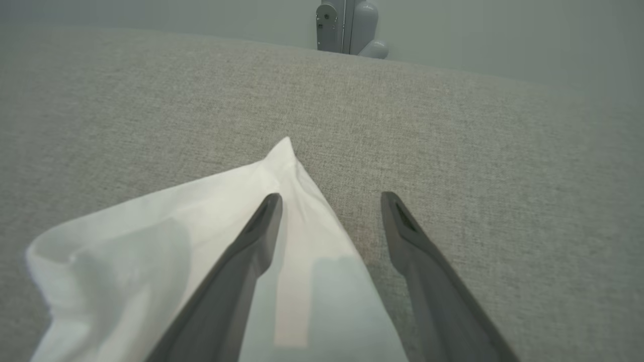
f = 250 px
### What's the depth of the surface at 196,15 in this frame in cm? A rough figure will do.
The camera is 42 cm from the surface at 196,15.

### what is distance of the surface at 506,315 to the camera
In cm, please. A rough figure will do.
Approximately 9 cm.

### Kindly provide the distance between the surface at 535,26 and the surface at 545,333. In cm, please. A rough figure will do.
Just about 42 cm.

